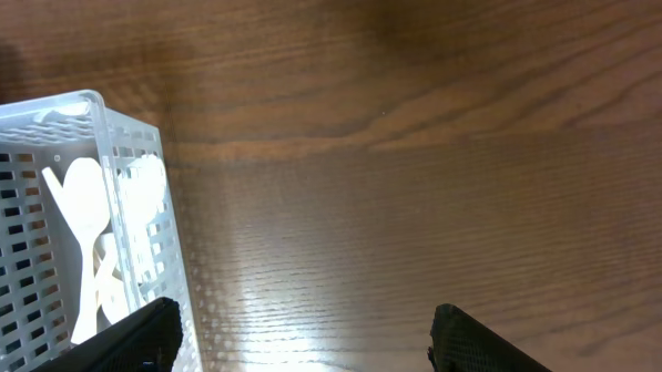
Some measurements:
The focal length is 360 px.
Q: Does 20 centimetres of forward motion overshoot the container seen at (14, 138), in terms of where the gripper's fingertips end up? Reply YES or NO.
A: YES.
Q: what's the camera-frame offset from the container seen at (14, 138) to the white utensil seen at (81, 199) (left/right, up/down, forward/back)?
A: Right: 2.9 centimetres, then down: 4.2 centimetres, then forward: 2.8 centimetres.
